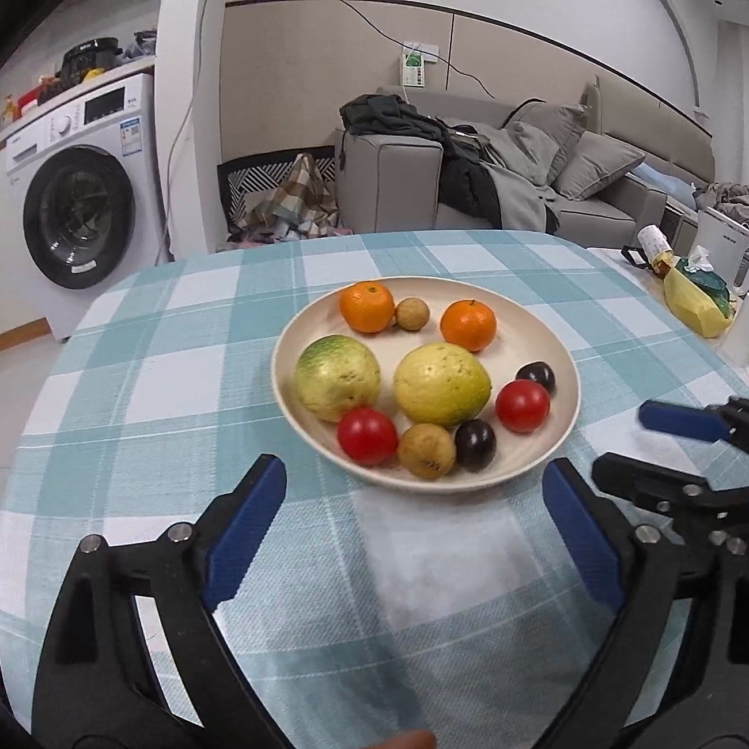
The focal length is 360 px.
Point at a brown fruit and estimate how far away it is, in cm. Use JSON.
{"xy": [427, 458], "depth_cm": 16.2}
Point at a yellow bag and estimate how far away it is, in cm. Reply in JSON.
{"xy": [692, 300], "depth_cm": 48.9}
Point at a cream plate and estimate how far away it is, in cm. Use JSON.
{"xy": [565, 369], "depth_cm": 22.5}
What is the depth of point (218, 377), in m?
0.223
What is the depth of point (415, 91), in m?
1.195
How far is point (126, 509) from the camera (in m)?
0.136
